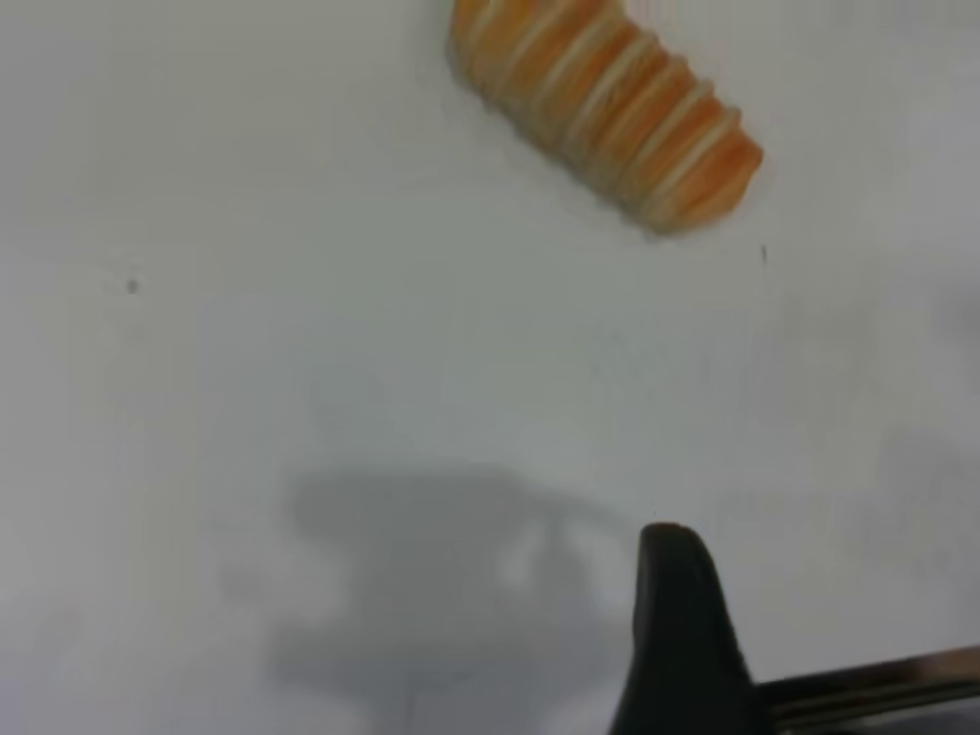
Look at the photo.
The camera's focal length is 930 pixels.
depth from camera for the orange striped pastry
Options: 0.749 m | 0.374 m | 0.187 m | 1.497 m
0.374 m
